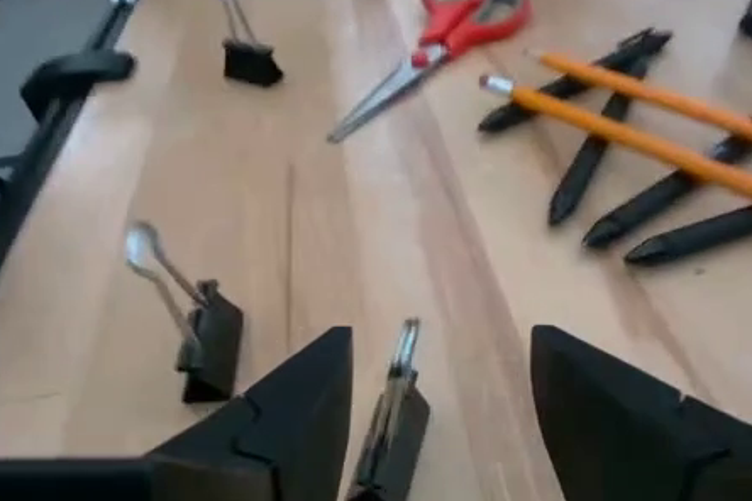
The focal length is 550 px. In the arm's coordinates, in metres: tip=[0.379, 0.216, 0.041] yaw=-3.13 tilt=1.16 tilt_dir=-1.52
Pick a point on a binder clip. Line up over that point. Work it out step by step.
Binder clip: pixel (378, 489)
Where the gripper would land: (447, 464)
Gap right in the image ≈ -0.017 m
Gap up in the image ≈ -0.011 m
Image right, in the arm's axes = (cos(yaw), sin(yaw)) = (cos(-3.13), sin(-3.13)) = (-1.000, -0.012)
Image up, in the arm's axes = (-sin(yaw), cos(yaw)) = (0.012, -1.000)
Move = gap right × image right + gap up × image up = -0.017 × (-1.000, -0.012) + (-0.011) × (0.012, -1.000) = (0.017, 0.011) m
Target = tip + move = (0.379, 0.216) + (0.017, 0.011) = (0.396, 0.227) m
Length of the move = √(0.017² + 0.011²) = 0.02025 m
Lined up before the move (within 0.02 m)? 0.02025 ≥ 0.02, so no
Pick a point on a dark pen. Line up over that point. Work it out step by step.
Dark pen: pixel (658, 198)
Where the gripper would land: (447, 464)
Gap right in the image ≈ 0.087 m
Gap up in the image ≈ 0.096 m
Image right, in the arm's axes = (cos(yaw), sin(yaw)) = (cos(-3.13), sin(-3.13)) = (-1.000, -0.012)
Image up, in the arm's axes = (-sin(yaw), cos(yaw)) = (0.012, -1.000)
Move = gap right × image right + gap up × image up = 0.087 × (-1.000, -0.012) + 0.096 × (0.012, -1.000) = (-0.086, -0.097) m
Target = tip + move = (0.379, 0.216) + (-0.086, -0.097) = (0.293, 0.119) m
Length of the move = √((-0.086)² + (-0.097)²) = 0.130 m
Lined up before the move (within 0.02 m)? 0.130 ≥ 0.02, so no
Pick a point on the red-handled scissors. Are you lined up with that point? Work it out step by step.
Red-handled scissors: pixel (476, 14)
Where the gripper would land: (447, 464)
Gap right in the image ≈ 0.040 m
Gap up in the image ≈ 0.273 m
Image right, in the arm's axes = (cos(yaw), sin(yaw)) = (cos(-3.13), sin(-3.13)) = (-1.000, -0.012)
Image up, in the arm's axes = (-sin(yaw), cos(yaw)) = (0.012, -1.000)
Move = gap right × image right + gap up × image up = 0.040 × (-1.000, -0.012) + 0.273 × (0.012, -1.000) = (-0.037, -0.273) m
Target = tip + move = (0.379, 0.216) + (-0.037, -0.273) = (0.342, -0.057) m
Length of the move = √((-0.037)² + (-0.273)²) = 0.275 m
Lined up (within 0.02 m)? 0.275 ≥ 0.02, so no
